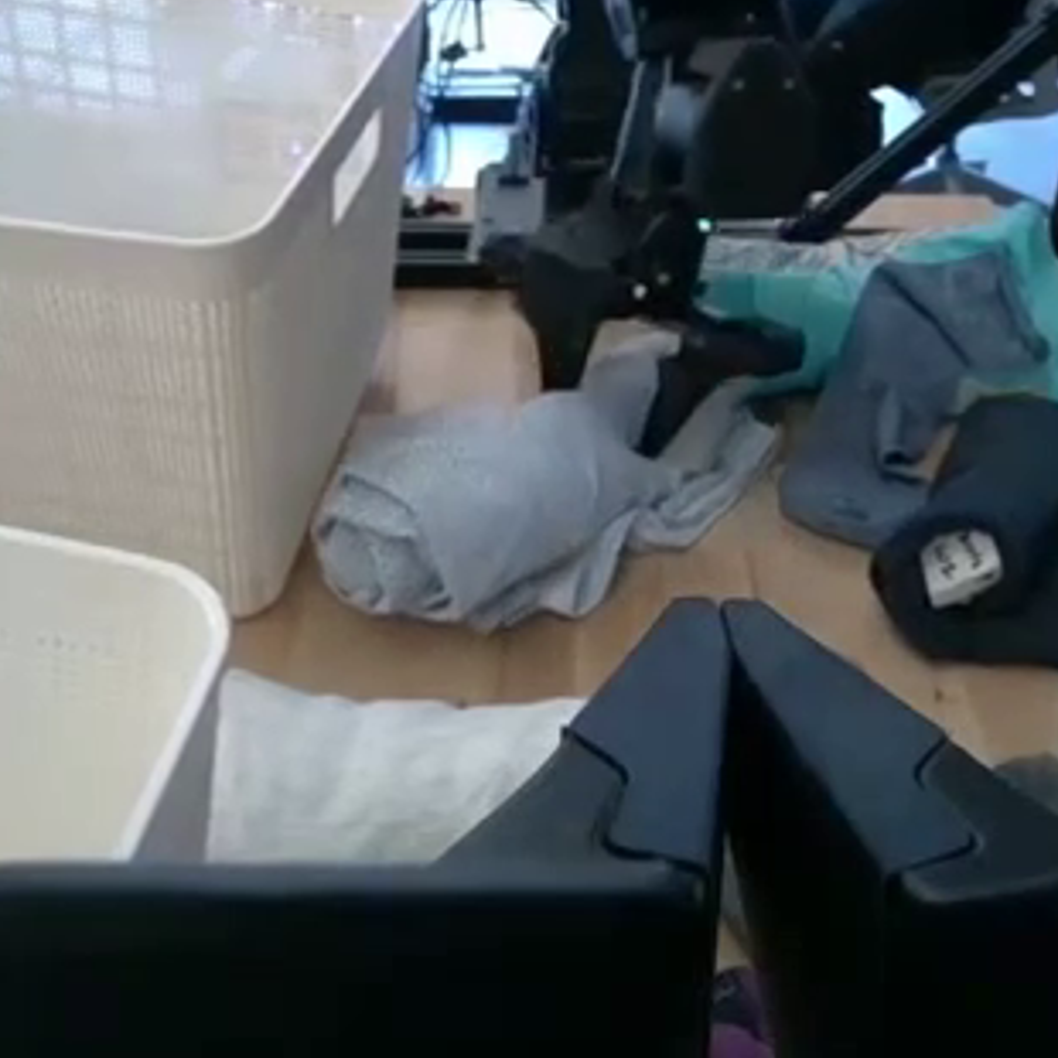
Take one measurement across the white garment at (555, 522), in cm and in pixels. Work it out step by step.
Actual size ≈ 10.2 cm
Opposite edges: (519, 407), (584, 612)
Size in the image = √((584 - 519)² + (612 - 407)²) = 215 px
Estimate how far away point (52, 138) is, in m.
0.652
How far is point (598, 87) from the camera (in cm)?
71.7
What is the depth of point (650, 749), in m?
0.073
